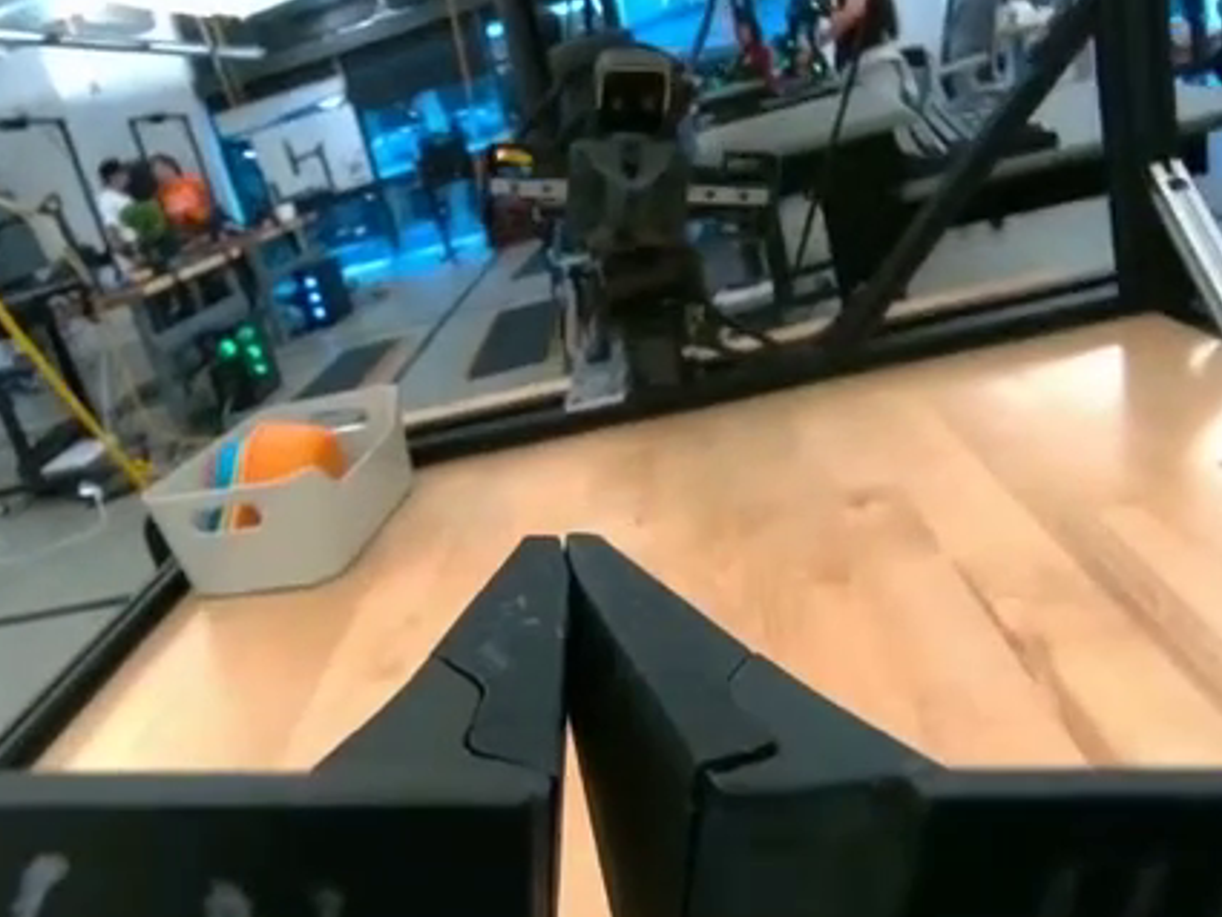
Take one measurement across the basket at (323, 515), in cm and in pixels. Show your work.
Actual size ≈ 18.7 cm
Edges: (160, 523), (408, 472)
Apparent size = sqrt((408 - 160)^2 + (523 - 472)^2) = 253 px
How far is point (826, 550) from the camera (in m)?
0.489
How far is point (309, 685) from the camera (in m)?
0.509
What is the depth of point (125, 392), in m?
4.615
